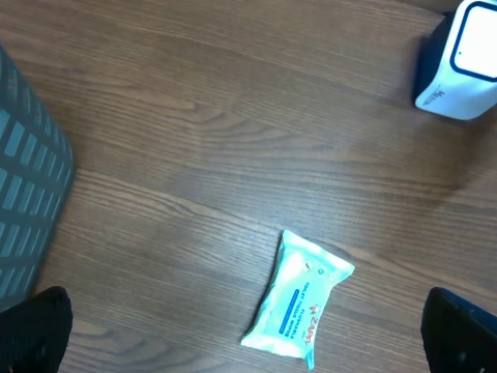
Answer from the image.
The lateral shift required before the jaws line up with the teal wipes packet at (x=310, y=269) is 7.5 cm to the right.
In the pointing direction, the distance still to close between the jaws and the teal wipes packet at (x=310, y=269) is 22.4 cm.
